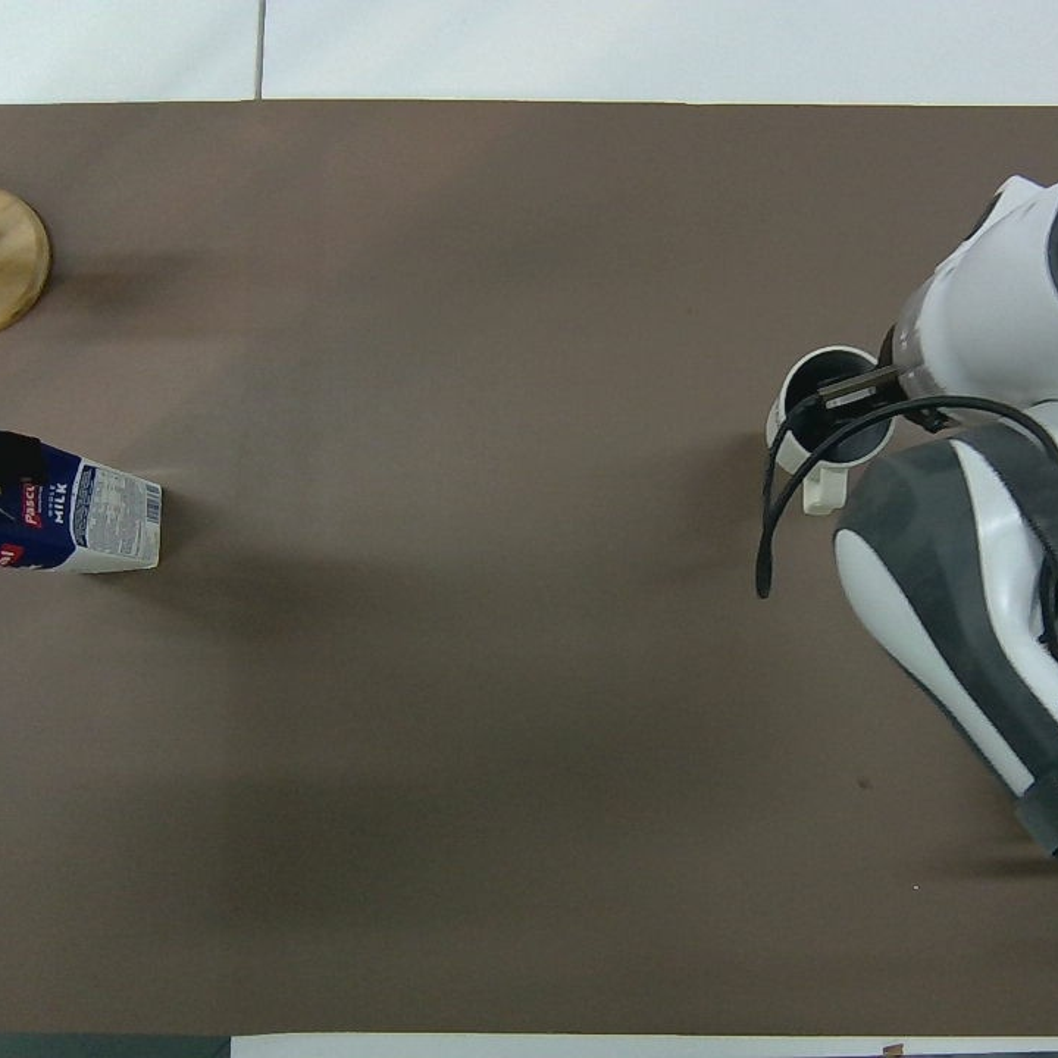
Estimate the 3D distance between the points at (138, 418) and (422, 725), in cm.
36.3
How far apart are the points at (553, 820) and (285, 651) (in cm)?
26.5
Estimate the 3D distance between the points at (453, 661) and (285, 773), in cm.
16.4
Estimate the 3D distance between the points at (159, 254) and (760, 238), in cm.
52.7
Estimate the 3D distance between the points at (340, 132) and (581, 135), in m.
0.21
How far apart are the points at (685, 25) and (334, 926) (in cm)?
83.8
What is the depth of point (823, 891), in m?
0.82
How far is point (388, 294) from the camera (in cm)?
88.3
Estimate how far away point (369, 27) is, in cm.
91.2
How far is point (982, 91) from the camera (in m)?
0.90
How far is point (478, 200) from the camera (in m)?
0.89
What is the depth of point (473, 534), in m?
0.85
